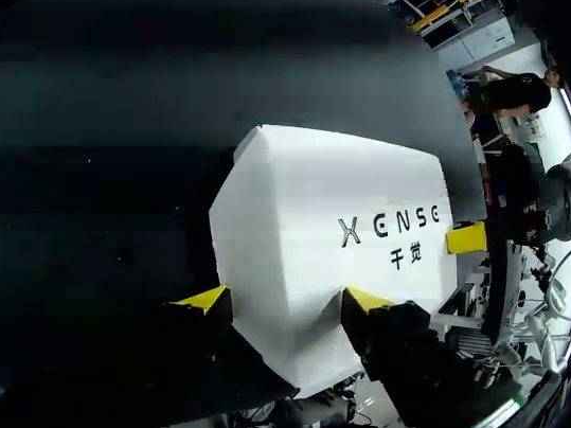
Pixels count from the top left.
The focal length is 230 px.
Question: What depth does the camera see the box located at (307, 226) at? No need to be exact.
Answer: about 11 centimetres

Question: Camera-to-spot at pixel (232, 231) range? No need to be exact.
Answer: about 11 centimetres

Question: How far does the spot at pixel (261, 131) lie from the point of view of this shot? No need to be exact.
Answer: about 10 centimetres

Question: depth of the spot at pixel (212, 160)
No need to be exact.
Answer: about 13 centimetres

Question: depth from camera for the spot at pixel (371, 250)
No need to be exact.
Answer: about 12 centimetres

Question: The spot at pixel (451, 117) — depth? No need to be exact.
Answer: about 36 centimetres

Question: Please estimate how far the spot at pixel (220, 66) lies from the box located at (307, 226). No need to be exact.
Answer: about 13 centimetres

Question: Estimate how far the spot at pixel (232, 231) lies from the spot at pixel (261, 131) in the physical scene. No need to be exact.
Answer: about 5 centimetres

